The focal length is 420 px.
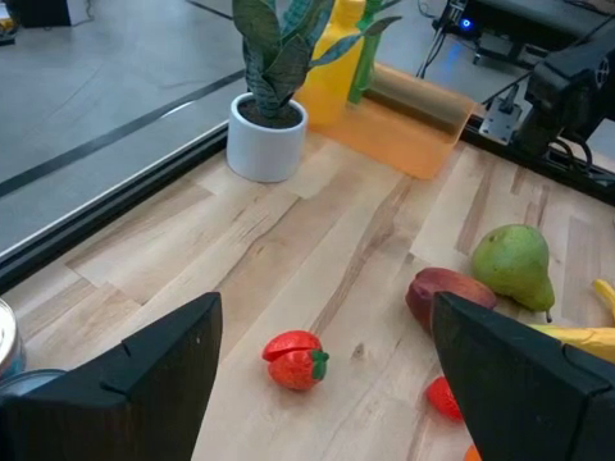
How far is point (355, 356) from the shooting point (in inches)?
14.49

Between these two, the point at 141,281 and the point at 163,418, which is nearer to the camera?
the point at 163,418

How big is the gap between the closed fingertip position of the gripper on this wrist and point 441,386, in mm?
278

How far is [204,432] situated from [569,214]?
1.910 feet

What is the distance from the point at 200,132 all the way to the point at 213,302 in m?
2.10

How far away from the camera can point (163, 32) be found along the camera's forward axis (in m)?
2.85

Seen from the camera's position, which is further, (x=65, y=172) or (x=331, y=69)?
(x=65, y=172)

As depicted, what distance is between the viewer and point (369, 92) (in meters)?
0.75

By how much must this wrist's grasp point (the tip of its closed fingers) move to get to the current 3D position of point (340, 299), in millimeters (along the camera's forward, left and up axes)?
(302, -26, -48)

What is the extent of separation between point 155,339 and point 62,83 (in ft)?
8.40

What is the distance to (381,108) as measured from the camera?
28.67 inches

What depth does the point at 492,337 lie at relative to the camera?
80 millimetres

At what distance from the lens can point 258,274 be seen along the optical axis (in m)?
0.41

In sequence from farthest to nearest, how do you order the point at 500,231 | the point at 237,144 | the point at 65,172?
the point at 65,172 → the point at 237,144 → the point at 500,231

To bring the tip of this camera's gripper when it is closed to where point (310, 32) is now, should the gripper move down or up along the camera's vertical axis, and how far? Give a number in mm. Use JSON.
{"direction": "up", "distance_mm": 219}

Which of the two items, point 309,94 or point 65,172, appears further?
point 65,172

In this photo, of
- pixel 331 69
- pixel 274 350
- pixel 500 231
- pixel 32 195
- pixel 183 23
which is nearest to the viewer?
pixel 274 350

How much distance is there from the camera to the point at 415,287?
0.39 meters

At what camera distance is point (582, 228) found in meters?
0.59

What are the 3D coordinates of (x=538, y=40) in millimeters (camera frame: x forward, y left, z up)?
(905, -495, 408)

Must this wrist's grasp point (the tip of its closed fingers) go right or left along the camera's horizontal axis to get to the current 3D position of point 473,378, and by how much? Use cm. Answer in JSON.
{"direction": "right", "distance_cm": 2.9}

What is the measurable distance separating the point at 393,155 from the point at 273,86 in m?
0.22

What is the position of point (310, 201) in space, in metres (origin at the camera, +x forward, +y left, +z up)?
(0.510, -0.003, 0.035)

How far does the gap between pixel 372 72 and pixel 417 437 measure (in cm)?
54.5

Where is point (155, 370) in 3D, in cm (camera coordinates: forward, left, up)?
(6.5, 2.4, -2.3)

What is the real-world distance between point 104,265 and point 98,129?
1.81 metres

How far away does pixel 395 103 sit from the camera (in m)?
0.74
